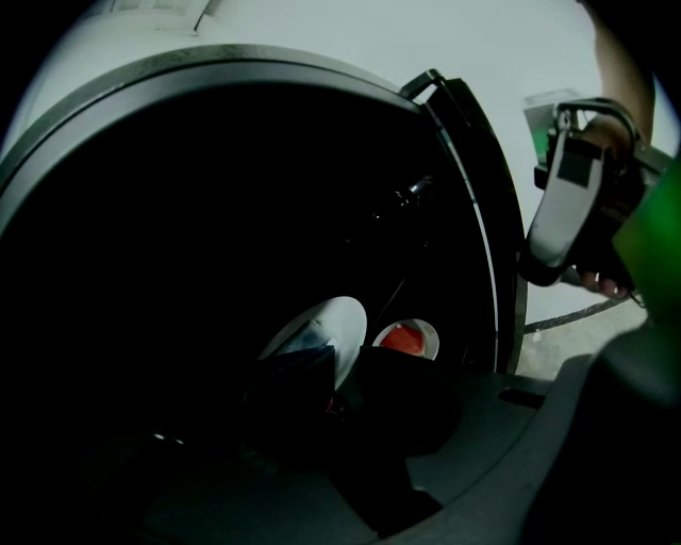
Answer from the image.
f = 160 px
viewer distance to pixel (389, 346): 0.296 m
lens-to-pixel (421, 348) distance: 0.261 m
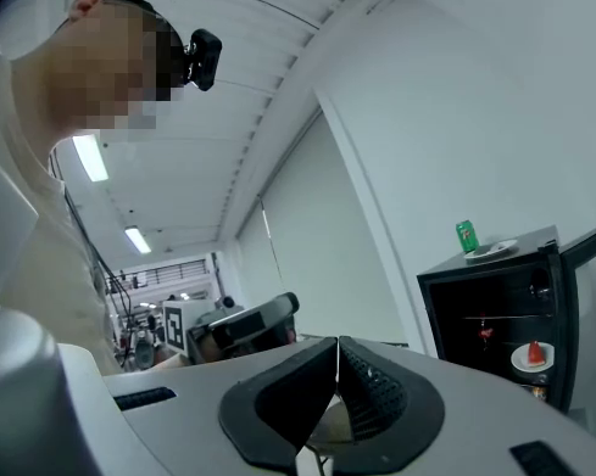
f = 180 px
viewer distance to pixel (218, 157): 2.306 m
lens-to-pixel (379, 330) distance: 1.176 m
